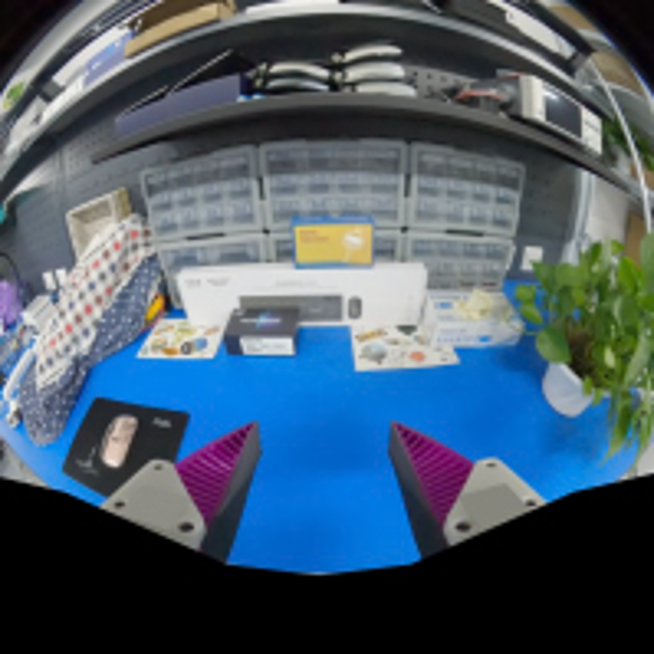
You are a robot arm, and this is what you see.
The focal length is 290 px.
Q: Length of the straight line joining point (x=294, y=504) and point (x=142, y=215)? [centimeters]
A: 84.5 centimetres
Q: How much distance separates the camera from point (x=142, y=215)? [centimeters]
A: 68.6 centimetres
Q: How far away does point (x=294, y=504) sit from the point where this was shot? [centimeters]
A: 33.1 centimetres
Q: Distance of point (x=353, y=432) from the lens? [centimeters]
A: 42.5 centimetres
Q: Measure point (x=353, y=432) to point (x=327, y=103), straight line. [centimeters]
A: 48.7 centimetres
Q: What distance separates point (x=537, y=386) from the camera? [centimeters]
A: 45.4 centimetres
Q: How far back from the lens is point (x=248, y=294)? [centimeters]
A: 59.4 centimetres
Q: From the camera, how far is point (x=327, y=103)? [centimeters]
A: 30.9 centimetres
